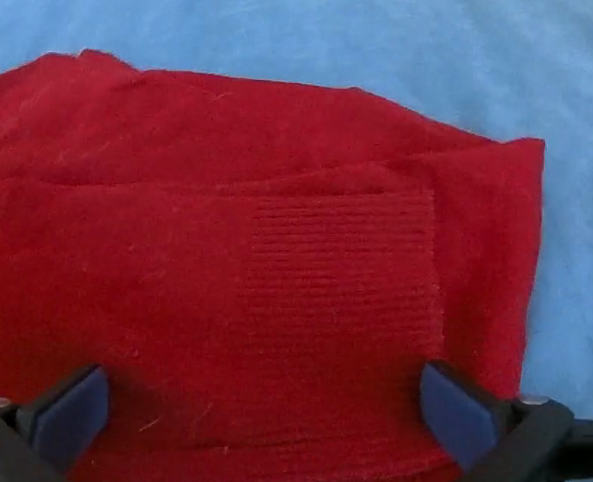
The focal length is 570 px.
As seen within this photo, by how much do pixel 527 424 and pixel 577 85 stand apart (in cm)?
19.8

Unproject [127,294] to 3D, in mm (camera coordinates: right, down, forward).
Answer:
(-43, 14, 141)

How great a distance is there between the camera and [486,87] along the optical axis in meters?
0.230

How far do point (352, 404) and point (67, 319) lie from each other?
75 millimetres

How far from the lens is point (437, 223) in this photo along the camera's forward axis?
0.158 metres

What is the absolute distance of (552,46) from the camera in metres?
0.256

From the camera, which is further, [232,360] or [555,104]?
[555,104]

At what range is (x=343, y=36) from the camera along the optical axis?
10.32 inches

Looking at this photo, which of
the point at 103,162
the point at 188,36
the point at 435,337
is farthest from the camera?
the point at 188,36

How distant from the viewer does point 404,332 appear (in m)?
0.136

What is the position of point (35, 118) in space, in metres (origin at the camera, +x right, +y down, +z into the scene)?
(-0.111, -0.053, 0.222)

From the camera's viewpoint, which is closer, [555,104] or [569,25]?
[555,104]

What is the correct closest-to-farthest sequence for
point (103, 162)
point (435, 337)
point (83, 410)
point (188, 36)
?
point (83, 410) → point (435, 337) → point (103, 162) → point (188, 36)

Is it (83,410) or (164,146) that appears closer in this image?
(83,410)

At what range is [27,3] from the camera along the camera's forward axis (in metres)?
0.320

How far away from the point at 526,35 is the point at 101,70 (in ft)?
0.693

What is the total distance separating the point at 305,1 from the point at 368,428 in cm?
24.1

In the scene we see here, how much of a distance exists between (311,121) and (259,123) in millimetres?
18

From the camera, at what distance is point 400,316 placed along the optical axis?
13.8cm

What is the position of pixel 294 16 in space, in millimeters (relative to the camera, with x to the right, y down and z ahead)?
(0, -116, 280)

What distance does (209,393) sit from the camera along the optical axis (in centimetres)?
12.7

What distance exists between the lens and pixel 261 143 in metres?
0.189

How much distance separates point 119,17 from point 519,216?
0.784ft
